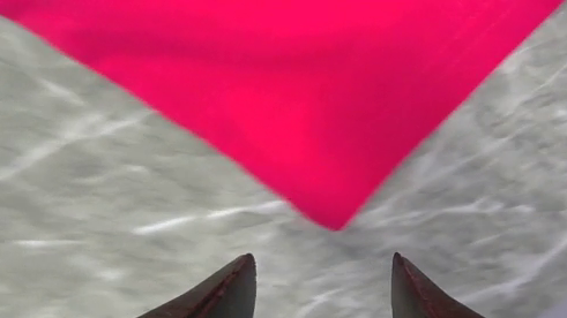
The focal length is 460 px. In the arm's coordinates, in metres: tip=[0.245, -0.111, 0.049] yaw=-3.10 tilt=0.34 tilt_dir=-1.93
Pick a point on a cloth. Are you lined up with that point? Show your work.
Cloth: pixel (311, 55)
Going straight down, the gripper lands at: (311, 201)
Offset right in the picture ≈ 0.001 m
Offset up in the picture ≈ 0.057 m
Picture right, in the arm's axes = (cos(yaw), sin(yaw)) = (cos(-3.10), sin(-3.10)) = (-0.999, -0.042)
Picture up, in the arm's axes = (-sin(yaw), cos(yaw)) = (0.042, -0.999)
Move = offset right · picture right + offset up · picture up = 0.001 · (-0.999, -0.042) + 0.057 · (0.042, -0.999) = (0.001, -0.057) m
New position = tip + move = (0.245, -0.111) + (0.001, -0.057) = (0.246, -0.168) m
Distance to move = √(0.001² + (-0.057)²) = 0.057 m
Lined up (within 0.02 m)? 0.057 ≥ 0.02, so no
